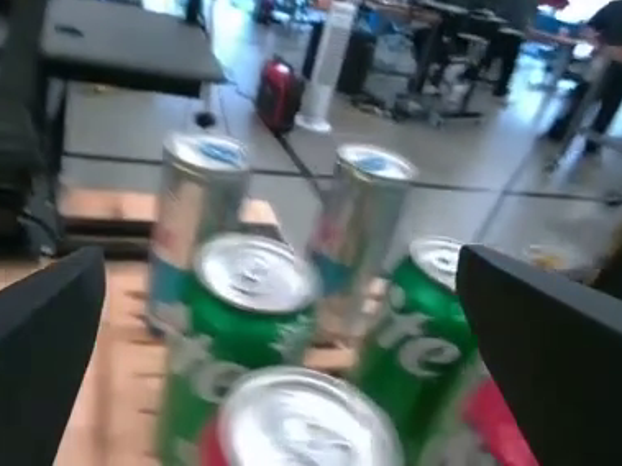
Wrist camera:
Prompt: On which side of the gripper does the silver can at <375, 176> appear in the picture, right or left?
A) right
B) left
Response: A)

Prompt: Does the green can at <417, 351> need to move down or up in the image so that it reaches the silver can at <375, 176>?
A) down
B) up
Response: B)

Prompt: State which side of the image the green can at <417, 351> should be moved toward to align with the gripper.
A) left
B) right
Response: A)

